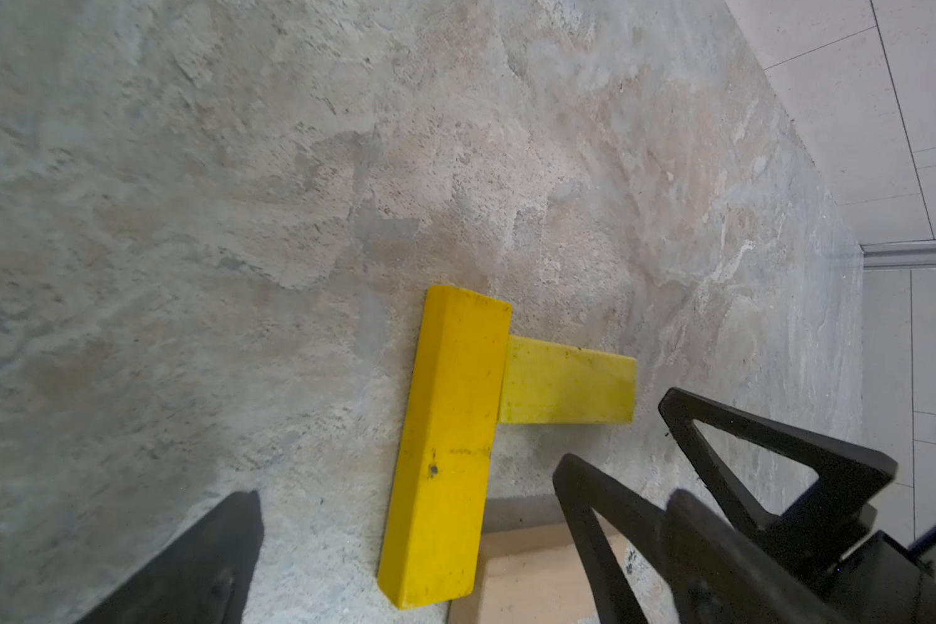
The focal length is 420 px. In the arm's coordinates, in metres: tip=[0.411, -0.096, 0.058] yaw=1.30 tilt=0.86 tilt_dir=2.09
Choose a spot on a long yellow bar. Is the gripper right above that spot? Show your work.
Long yellow bar: pixel (441, 478)
Where the gripper would land: (368, 454)
Offset right in the image ≈ 0.017 m
Offset up in the image ≈ -0.007 m
Image right, in the arm's axes = (cos(yaw), sin(yaw)) = (cos(1.30), sin(1.30)) = (0.267, 0.964)
Image up, in the arm's axes = (-sin(yaw), cos(yaw)) = (-0.964, 0.267)
Move = offset right × image right + offset up × image up = 0.017 × (0.267, 0.964) + (-0.007) × (-0.964, 0.267) = (0.011, 0.015) m
New position = tip + move = (0.411, -0.096) + (0.011, 0.015) = (0.422, -0.081) m
Distance to move = √(0.011² + 0.015²) = 0.019 m
Lined up (within 0.02 m)? 0.019 < 0.02, so yes
